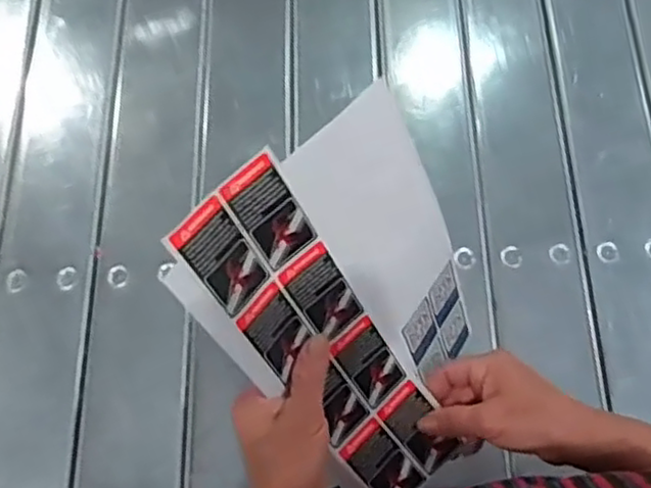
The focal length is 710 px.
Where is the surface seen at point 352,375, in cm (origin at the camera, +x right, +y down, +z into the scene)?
(1.8, 8.8, 47.0)

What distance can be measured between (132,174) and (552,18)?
523 millimetres

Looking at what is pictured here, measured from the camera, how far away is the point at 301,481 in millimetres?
415

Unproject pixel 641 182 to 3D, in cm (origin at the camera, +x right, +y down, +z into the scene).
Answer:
(34.2, -6.7, 73.9)

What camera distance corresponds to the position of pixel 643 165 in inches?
29.38

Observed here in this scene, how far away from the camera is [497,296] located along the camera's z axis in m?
0.696

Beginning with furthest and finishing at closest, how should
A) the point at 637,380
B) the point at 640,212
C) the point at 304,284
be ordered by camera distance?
the point at 640,212
the point at 637,380
the point at 304,284

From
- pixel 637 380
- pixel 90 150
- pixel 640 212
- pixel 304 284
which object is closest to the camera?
pixel 304 284

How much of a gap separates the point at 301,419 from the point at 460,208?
0.380m

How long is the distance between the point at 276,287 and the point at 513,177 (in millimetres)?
411

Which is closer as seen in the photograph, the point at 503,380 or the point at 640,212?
the point at 503,380

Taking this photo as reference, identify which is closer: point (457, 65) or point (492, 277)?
point (492, 277)

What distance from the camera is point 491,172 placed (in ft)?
2.471

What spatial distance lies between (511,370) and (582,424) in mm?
58

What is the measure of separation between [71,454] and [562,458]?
17.99 inches

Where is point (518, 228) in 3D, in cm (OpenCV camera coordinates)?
(20.2, -1.7, 72.3)

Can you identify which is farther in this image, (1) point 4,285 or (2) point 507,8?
(2) point 507,8

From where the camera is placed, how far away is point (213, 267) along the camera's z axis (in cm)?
38.9

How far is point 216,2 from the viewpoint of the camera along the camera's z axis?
901mm

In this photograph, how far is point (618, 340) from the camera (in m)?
0.669

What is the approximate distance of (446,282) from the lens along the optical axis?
53.1 centimetres

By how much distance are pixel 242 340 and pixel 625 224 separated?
48.3 cm

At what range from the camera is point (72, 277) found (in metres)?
0.741
